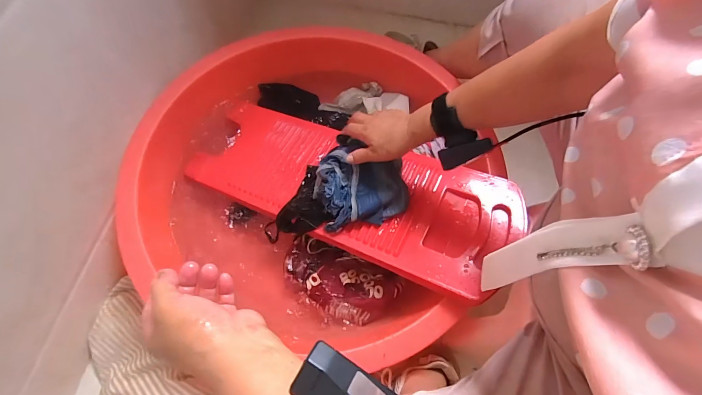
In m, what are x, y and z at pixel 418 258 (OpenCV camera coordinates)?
(0.105, 0.096, 0.517)

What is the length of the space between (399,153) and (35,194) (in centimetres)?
55.4

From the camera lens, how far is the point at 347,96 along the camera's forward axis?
2.440 ft

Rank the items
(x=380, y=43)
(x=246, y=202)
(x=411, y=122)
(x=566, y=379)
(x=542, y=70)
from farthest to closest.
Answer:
(x=380, y=43), (x=246, y=202), (x=411, y=122), (x=542, y=70), (x=566, y=379)

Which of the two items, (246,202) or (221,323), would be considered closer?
(221,323)

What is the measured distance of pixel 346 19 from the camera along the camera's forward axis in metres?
1.035

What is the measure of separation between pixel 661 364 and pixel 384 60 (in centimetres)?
69.0

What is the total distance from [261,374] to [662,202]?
243mm

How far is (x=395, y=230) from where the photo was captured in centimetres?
53.9

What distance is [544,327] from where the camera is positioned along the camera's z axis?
341mm

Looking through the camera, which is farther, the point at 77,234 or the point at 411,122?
the point at 77,234

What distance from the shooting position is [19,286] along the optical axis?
495 mm

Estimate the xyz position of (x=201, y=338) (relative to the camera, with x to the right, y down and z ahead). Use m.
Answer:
(-0.106, 0.100, 0.234)

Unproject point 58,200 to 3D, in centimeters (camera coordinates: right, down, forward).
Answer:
(-46.4, 0.6, 52.5)

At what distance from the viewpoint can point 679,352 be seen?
5.45 inches

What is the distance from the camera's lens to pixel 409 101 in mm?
754

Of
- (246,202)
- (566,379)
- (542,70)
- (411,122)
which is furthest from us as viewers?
(246,202)

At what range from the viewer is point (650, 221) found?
148mm

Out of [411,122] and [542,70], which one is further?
[411,122]

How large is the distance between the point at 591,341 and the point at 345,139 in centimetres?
46.2

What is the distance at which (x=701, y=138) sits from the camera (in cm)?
13.7

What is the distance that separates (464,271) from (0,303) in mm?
681

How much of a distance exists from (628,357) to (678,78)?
0.125 m
